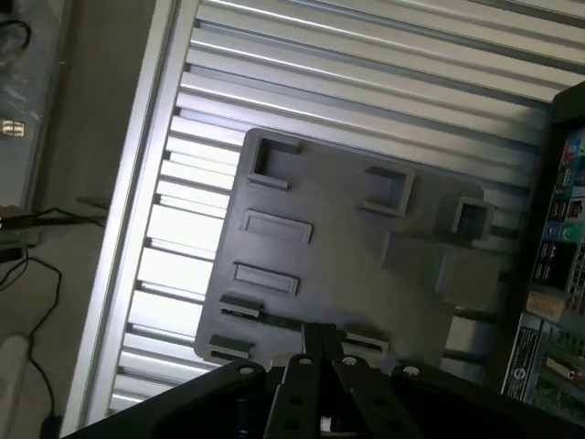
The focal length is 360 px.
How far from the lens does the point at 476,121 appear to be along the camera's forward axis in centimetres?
32.1

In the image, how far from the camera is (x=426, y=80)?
1.054ft

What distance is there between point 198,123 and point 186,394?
27.4cm

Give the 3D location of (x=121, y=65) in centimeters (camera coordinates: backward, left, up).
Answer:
(-111.4, 53.4, 49.5)

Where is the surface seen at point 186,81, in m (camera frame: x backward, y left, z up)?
(-0.320, 0.095, 0.127)

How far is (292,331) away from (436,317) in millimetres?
129

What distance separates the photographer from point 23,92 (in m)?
1.005

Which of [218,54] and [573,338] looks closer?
[573,338]

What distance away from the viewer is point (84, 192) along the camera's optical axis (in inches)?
44.33

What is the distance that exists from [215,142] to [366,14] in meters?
0.179

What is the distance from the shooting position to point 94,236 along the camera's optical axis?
115.5 cm

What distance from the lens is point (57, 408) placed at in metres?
1.164

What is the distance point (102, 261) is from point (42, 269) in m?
1.069

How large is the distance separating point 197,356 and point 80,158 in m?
1.040

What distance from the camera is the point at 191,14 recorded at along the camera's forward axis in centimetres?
31.9

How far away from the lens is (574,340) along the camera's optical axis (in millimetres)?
272

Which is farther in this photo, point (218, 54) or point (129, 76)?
point (129, 76)

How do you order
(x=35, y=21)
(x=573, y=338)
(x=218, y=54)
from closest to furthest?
(x=573, y=338), (x=218, y=54), (x=35, y=21)

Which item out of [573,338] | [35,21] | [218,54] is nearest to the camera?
[573,338]

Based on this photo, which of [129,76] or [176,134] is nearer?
[176,134]

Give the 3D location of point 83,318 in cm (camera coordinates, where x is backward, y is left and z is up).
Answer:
(-116.2, 67.8, -31.0)

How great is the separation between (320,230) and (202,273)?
0.112m

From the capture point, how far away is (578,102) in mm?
281
